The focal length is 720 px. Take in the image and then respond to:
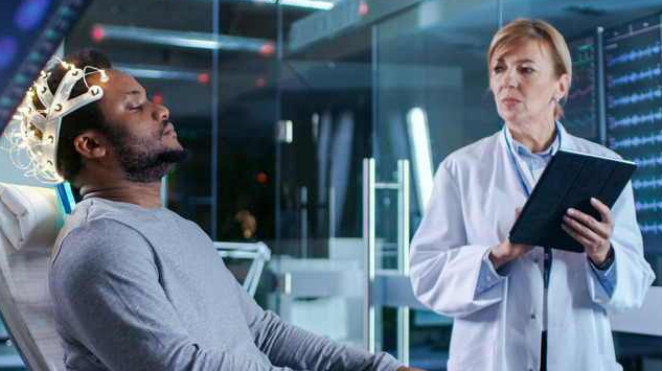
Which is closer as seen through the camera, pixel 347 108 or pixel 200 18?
pixel 347 108

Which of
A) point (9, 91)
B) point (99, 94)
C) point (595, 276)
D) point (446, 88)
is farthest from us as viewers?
point (446, 88)

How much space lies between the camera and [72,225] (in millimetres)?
1318

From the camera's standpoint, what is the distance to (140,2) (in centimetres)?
476

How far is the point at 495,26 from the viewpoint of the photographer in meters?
2.75

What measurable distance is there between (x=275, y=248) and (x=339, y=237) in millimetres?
638

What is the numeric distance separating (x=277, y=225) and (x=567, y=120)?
2358 millimetres

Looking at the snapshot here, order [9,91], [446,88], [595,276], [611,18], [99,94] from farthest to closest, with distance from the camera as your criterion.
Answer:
[446,88]
[611,18]
[595,276]
[99,94]
[9,91]

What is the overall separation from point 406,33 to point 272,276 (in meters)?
1.71

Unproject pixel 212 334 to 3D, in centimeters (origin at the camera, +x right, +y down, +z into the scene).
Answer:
(-22, 28, 133)

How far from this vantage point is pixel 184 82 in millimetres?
4670

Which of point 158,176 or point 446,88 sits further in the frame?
point 446,88

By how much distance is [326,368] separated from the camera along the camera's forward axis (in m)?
1.50

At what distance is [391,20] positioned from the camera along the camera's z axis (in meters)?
3.51

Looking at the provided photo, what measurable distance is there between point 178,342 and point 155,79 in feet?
12.2

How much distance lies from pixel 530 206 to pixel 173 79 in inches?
136

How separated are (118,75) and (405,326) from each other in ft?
7.05

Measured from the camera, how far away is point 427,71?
3215 mm

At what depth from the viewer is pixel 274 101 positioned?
4465 millimetres

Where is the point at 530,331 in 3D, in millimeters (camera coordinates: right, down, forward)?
(509, 373, 1808)

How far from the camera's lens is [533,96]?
6.52 ft

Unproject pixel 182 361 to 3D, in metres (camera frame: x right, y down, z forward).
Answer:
(-0.24, 0.28, 1.14)
